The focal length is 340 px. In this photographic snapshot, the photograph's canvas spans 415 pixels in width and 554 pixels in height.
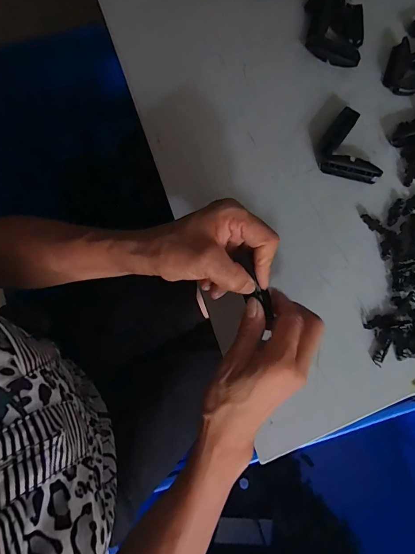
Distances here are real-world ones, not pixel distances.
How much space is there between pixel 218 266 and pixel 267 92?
11.09 inches

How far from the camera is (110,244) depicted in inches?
11.57

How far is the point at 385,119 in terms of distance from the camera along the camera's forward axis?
0.389m

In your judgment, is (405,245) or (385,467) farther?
(385,467)

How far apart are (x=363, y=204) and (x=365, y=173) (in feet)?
0.118

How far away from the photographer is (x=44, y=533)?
0.768ft

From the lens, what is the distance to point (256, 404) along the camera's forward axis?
10.59 inches

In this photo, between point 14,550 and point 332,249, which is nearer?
point 14,550

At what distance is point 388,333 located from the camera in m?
0.344

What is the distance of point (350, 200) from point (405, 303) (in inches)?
5.09

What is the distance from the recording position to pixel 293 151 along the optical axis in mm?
389

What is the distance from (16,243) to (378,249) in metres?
0.370

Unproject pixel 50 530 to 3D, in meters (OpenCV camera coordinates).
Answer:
(-0.090, 0.149, 0.237)

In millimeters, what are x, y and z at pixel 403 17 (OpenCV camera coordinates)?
(274, -364, 411)

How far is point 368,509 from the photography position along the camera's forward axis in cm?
79.5

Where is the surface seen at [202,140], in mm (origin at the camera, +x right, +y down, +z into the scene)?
(-3, -167, 404)

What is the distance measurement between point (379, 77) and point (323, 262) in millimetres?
261

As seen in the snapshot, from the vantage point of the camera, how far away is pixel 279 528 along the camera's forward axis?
0.840m

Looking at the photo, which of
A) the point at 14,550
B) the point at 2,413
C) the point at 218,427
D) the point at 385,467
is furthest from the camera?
the point at 385,467

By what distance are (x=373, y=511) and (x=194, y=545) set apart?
0.695 m

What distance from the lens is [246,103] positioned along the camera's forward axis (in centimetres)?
40.8

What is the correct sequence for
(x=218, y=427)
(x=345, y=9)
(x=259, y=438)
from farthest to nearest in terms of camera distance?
(x=345, y=9) → (x=259, y=438) → (x=218, y=427)

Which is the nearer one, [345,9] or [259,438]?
[259,438]
